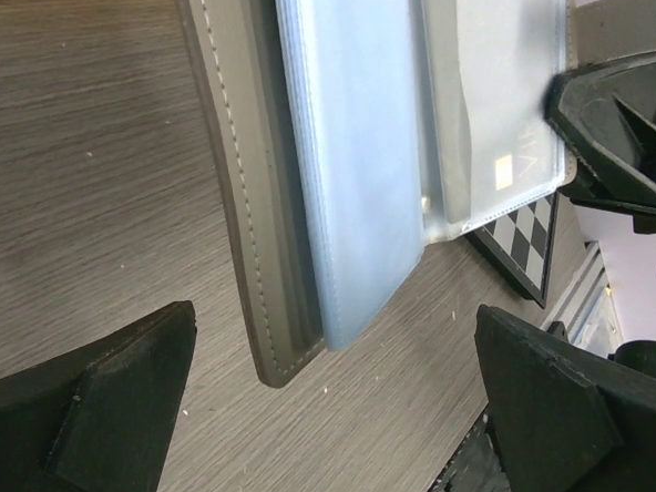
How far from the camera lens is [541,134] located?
0.559ft

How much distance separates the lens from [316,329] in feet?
0.365

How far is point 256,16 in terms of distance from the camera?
87 millimetres

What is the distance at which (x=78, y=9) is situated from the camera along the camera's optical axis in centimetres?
22.6

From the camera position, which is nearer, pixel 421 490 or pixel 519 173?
pixel 519 173

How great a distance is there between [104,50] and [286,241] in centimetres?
18.9

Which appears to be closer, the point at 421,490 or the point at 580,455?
the point at 580,455

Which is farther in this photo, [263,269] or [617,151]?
[617,151]

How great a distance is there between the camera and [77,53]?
0.223 meters

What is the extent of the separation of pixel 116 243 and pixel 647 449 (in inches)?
8.56

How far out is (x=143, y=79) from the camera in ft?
0.799

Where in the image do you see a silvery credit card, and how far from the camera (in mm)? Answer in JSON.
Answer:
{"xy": [499, 110], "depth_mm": 155}

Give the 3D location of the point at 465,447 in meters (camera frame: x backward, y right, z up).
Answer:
(-0.400, 0.118, -0.172)

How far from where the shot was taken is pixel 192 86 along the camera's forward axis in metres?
0.262

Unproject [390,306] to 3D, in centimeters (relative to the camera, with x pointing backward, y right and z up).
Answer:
(-35.6, 4.7, -4.5)

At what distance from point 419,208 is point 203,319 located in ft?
0.493

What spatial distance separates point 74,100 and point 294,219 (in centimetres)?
17.1

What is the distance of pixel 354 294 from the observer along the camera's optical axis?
11.0cm
